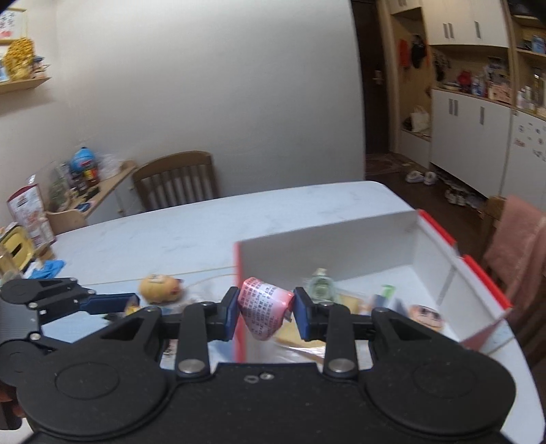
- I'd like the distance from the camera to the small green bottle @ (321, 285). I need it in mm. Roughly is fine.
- About 329 mm.
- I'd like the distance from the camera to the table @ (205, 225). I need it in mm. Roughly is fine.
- About 600 mm.
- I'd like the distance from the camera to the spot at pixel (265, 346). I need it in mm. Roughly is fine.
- About 309 mm.
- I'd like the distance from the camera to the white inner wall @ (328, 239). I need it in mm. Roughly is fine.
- About 345 mm.
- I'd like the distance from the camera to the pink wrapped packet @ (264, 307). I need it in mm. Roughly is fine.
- About 122 mm.
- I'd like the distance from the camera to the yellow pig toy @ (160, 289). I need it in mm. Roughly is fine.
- About 380 mm.
